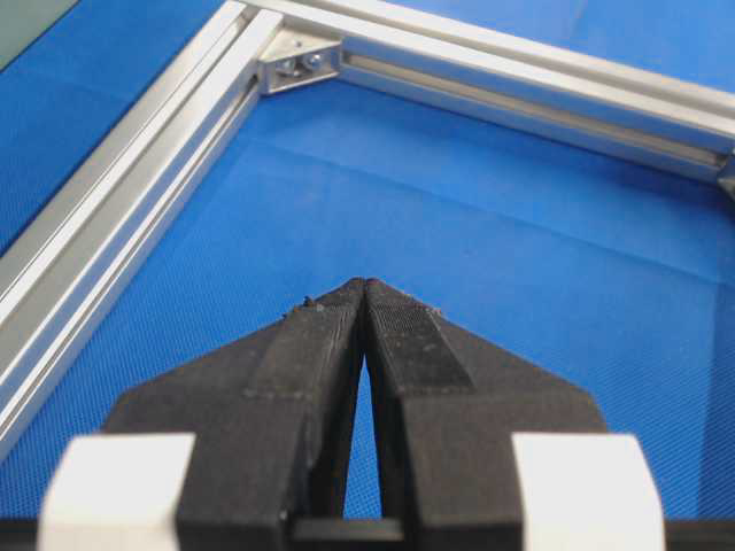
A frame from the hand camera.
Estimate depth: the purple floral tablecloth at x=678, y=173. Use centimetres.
Not in view
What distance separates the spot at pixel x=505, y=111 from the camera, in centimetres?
About 33.0 cm
